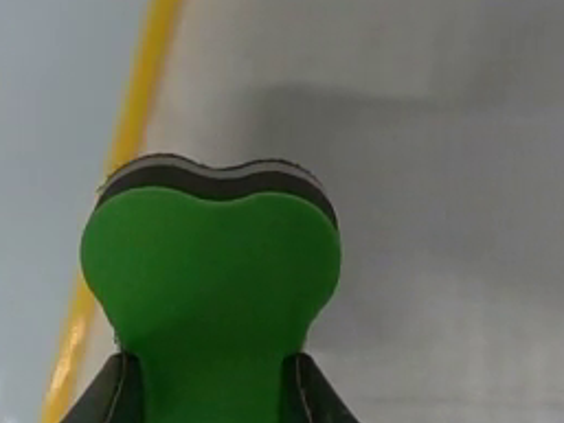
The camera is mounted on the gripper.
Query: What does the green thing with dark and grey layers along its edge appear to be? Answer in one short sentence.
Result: It looks like a whiteboard eraser.
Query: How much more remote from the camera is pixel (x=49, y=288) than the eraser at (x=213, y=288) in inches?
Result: 3.3 inches
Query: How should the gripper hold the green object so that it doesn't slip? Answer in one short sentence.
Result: Keep a firm, even grip on both sides of its narrower part, below the wide rounded end.
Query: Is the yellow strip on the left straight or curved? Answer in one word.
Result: Straight
